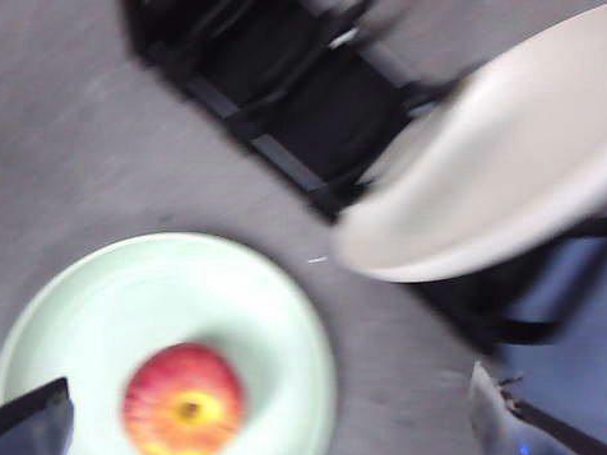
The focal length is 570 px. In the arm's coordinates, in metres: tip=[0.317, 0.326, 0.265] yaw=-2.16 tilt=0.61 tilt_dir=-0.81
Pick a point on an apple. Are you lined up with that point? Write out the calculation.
Apple: at (184, 405)
Spot straight below the gripper: (222, 405)
Gap right in the picture ≈ -0.020 m
Gap up in the picture ≈ 0.000 m
Picture right, in the arm's axes = (cos(yaw), sin(yaw)) = (cos(-2.16), sin(-2.16)) = (-0.556, -0.831)
Picture up, in the arm's axes = (-sin(yaw), cos(yaw)) = (0.831, -0.556)
Move = gap right · picture right + gap up · picture up = -0.020 · (-0.556, -0.831) + 0.000 · (0.831, -0.556) = (0.011, 0.017) m
Target = tip + move = (0.317, 0.326) + (0.011, 0.017) = (0.328, 0.343) m
Distance to move = √(0.011² + 0.017²) = 0.02025 m
Lined up (within 0.02 m)? 0.02025 ≥ 0.02, so no
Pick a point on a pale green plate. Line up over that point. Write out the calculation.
Pale green plate: at (149, 292)
Spot straight below the gripper: (222, 405)
Gap right in the picture ≈ -0.046 m
Gap up in the picture ≈ 0.072 m
Picture right, in the arm's axes = (cos(yaw), sin(yaw)) = (cos(-2.16), sin(-2.16)) = (-0.556, -0.831)
Picture up, in the arm's axes = (-sin(yaw), cos(yaw)) = (0.831, -0.556)
Move = gap right · picture right + gap up · picture up = -0.046 · (-0.556, -0.831) + 0.072 · (0.831, -0.556) = (0.085, -0.002) m
Target = tip + move = (0.317, 0.326) + (0.085, -0.002) = (0.402, 0.324) m
Distance to move = √(0.085² + (-0.002)²) = 0.085 m
Lined up already (within 0.02 m)? 0.085 ≥ 0.02, so no
